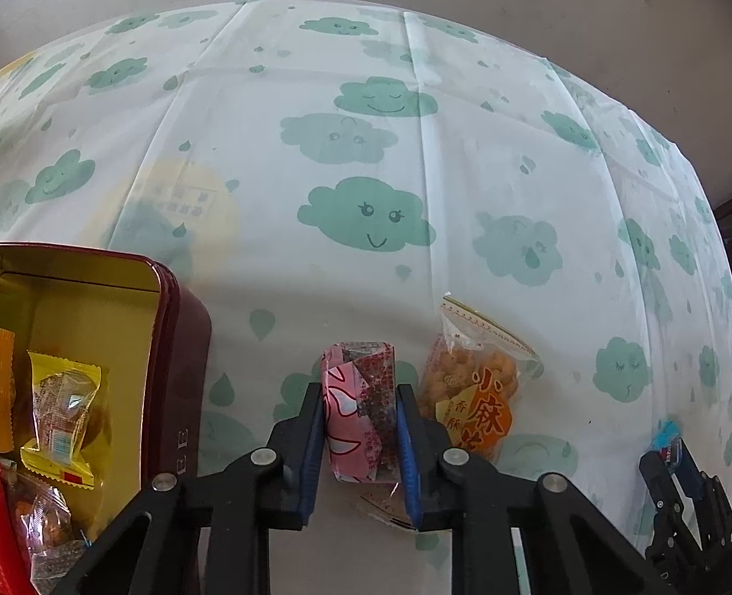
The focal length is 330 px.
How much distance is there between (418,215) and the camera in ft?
0.561

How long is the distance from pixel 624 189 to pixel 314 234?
28.6 cm

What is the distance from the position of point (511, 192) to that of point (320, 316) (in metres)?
0.143

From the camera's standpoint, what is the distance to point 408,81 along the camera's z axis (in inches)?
8.21

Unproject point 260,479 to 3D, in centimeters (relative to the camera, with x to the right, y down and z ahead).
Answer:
(-2.5, 4.3, 6.8)

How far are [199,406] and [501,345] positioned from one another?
13.5 centimetres

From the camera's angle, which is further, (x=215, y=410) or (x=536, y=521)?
(x=215, y=410)

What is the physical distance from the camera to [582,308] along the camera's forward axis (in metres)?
0.175

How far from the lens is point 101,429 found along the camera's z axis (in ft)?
0.359

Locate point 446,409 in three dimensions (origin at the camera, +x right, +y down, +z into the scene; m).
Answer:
(0.032, 0.044, 0.122)

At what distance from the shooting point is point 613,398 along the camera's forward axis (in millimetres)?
162

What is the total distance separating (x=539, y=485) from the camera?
0.062 metres

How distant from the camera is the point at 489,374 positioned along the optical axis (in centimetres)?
13.0

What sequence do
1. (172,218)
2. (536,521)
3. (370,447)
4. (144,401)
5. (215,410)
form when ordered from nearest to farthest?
1. (536,521)
2. (144,401)
3. (370,447)
4. (215,410)
5. (172,218)

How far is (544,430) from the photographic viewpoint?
14.7 cm

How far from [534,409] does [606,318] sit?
89 millimetres

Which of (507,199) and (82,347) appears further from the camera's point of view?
(507,199)

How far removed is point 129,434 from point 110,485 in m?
0.031

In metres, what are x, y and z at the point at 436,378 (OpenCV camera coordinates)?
(0.029, 0.033, 0.132)

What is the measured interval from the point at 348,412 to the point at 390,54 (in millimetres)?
266

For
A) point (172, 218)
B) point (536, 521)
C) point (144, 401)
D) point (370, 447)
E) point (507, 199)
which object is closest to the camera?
point (536, 521)

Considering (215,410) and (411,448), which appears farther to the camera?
(215,410)

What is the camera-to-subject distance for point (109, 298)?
0.128m
